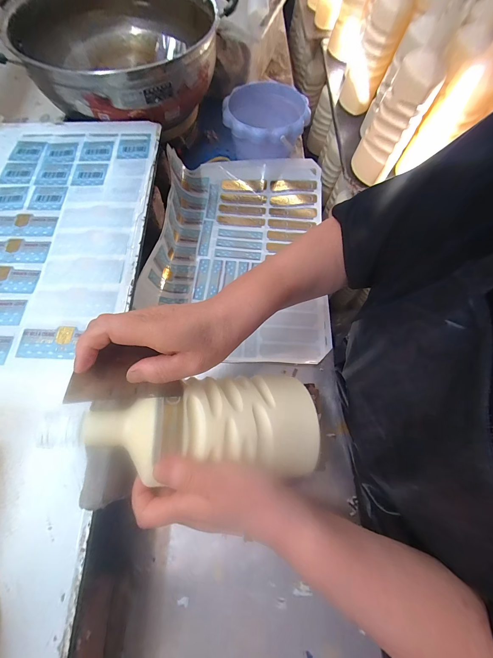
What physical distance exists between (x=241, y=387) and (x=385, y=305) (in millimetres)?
169

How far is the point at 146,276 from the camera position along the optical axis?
1.375ft

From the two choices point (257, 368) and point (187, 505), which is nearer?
point (187, 505)

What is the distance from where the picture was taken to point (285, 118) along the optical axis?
54.3cm

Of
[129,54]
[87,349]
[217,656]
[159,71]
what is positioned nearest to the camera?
[87,349]

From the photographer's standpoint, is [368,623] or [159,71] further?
[159,71]

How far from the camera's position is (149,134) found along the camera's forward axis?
416 millimetres

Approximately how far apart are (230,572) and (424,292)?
38.0 cm

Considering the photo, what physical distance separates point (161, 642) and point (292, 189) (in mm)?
698

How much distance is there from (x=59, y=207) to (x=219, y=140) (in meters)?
0.419

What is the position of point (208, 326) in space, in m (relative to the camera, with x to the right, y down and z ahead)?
(-0.033, -0.002, 0.232)

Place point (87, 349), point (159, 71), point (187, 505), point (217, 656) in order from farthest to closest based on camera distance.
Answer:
point (159, 71), point (217, 656), point (187, 505), point (87, 349)

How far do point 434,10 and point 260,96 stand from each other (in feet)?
0.951

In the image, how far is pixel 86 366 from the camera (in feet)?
0.667

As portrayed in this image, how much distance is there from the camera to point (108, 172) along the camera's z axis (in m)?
0.388

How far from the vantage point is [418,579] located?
22.2 cm

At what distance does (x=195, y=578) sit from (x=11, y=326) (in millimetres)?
365

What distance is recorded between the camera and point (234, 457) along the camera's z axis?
238 millimetres

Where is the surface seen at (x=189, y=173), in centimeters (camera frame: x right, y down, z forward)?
(-11.7, -32.1, 55.9)

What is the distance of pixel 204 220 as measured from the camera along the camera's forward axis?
52.6 centimetres

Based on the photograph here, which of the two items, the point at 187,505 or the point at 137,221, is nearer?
the point at 187,505

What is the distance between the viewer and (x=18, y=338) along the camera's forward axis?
0.300 m

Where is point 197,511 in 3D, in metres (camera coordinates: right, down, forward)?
(-0.040, 0.149, 0.220)
